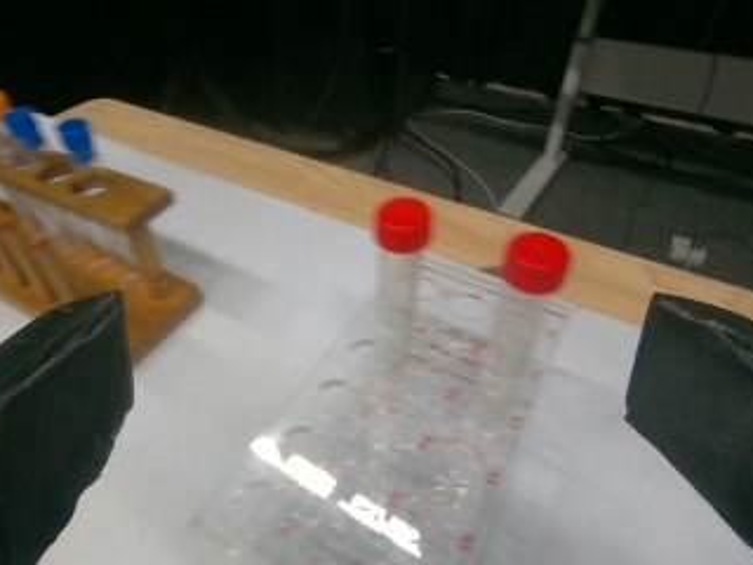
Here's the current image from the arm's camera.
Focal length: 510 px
Q1. I'm curious how wide the red cap at (537, 264) is. Measure in inches. Reply in plain English.
A1. Close to 0.7 inches.

Q2. Say which is more distant from the camera: the wooden tube rack or the red cap at (537, 264). Reply in plain English.
A2. I think the wooden tube rack.

